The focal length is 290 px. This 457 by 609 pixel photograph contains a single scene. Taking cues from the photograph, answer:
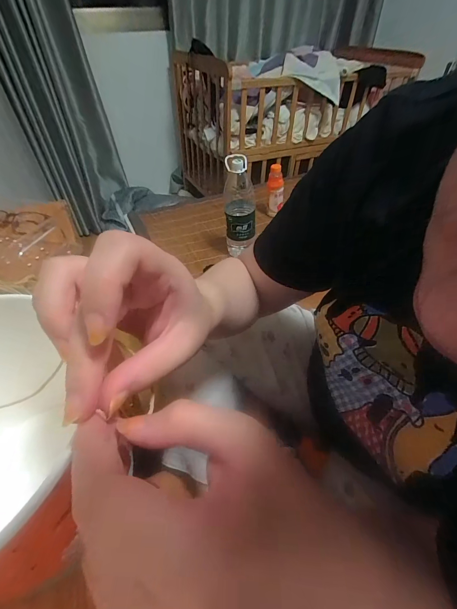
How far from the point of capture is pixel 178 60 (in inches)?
53.38

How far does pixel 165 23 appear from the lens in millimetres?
1531

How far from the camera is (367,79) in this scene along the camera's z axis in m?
1.395

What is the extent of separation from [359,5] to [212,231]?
1540mm

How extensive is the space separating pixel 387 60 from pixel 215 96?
36.56 inches

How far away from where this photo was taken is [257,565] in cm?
9.3

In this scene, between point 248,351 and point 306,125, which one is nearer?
point 248,351

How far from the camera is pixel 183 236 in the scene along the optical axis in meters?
1.139

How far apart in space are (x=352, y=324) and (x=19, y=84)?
1788 millimetres

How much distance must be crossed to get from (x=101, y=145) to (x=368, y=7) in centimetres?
166.6

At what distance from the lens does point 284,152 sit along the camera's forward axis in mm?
1487

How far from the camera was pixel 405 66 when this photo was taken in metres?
1.440

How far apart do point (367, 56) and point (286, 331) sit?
69.55 inches

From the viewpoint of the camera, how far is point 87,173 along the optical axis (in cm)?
171.2

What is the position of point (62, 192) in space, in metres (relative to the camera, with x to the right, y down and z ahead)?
(-0.926, -0.627, 1.598)

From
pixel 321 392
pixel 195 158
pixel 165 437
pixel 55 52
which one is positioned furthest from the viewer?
pixel 195 158

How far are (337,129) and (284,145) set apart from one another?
0.359 m

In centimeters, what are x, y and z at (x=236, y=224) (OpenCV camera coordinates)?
(2.8, -26.0, 93.6)

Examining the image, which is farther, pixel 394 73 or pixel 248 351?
pixel 394 73

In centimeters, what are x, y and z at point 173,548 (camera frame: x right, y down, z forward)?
(-1.8, 7.7, 9.1)

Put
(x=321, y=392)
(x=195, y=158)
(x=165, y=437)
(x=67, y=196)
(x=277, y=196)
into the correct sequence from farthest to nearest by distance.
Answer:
(x=195, y=158)
(x=67, y=196)
(x=277, y=196)
(x=321, y=392)
(x=165, y=437)

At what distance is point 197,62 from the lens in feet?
4.396

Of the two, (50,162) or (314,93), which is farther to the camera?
(50,162)
